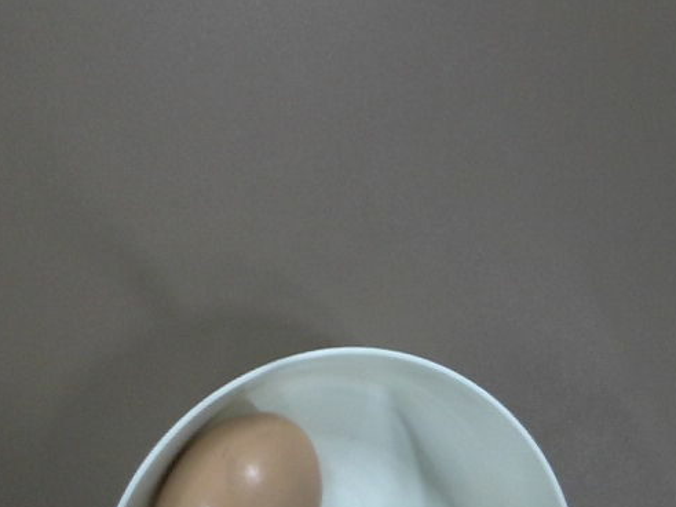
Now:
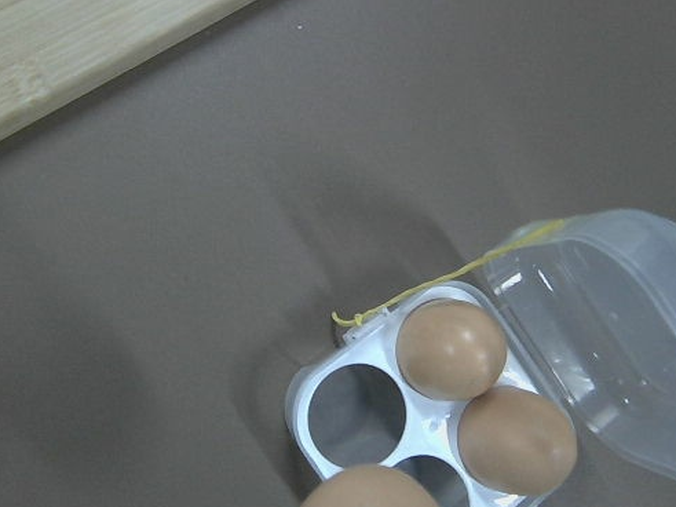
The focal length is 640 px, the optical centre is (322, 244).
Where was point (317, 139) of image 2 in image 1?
out of view
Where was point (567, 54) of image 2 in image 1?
out of view
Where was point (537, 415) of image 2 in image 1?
out of view
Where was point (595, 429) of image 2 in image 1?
out of view
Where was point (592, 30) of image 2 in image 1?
out of view
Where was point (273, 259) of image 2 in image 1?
out of view
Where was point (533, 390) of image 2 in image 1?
out of view
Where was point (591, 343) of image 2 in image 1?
out of view
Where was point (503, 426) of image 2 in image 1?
out of view
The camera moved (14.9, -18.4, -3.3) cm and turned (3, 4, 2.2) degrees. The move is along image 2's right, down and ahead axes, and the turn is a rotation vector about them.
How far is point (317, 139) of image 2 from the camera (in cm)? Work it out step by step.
In image 1: out of view, so can't triangulate
Depth ≈ 30.8 cm
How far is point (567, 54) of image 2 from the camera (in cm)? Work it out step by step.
In image 1: out of view, so can't triangulate
Depth ≈ 34.6 cm
